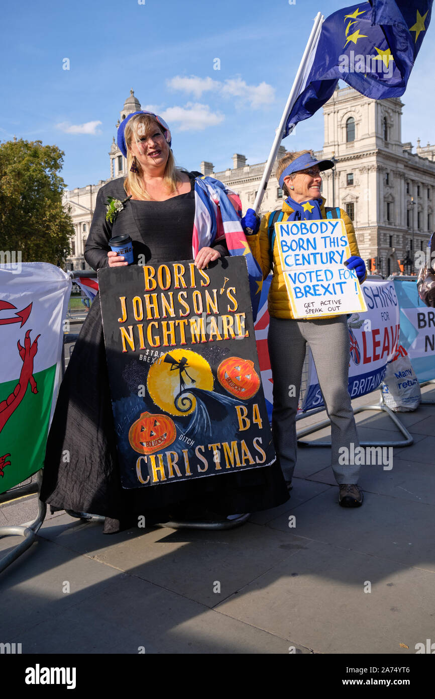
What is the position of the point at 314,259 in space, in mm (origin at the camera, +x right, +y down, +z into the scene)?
(559, -518, 3279)

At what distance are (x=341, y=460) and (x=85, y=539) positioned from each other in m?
1.49

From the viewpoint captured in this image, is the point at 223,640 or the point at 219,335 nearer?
the point at 223,640

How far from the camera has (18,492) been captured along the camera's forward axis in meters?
3.05

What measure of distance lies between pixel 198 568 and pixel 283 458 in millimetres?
1032

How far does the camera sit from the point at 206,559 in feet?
8.73

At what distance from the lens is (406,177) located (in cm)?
6850

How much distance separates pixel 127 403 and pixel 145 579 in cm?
77

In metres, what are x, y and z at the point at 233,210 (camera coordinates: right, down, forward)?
(0.08, -0.69, 2.86)

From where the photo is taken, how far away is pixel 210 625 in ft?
6.91

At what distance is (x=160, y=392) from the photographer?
2660mm

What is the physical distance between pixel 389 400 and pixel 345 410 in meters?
2.49

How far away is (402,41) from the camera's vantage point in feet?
10.8

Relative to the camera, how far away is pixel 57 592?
95.1 inches

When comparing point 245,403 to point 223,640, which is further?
point 245,403

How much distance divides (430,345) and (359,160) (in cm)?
6307

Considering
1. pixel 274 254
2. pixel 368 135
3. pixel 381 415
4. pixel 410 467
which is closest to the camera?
pixel 274 254

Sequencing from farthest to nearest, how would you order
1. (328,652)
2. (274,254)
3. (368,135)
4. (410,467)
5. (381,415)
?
1. (368,135)
2. (381,415)
3. (410,467)
4. (274,254)
5. (328,652)

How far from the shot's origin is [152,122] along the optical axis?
9.13 ft

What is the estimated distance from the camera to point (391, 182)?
65875mm

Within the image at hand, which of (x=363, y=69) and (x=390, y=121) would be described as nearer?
(x=363, y=69)

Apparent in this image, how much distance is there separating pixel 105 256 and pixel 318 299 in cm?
119

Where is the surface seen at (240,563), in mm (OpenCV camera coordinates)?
(104, 977, 2602)
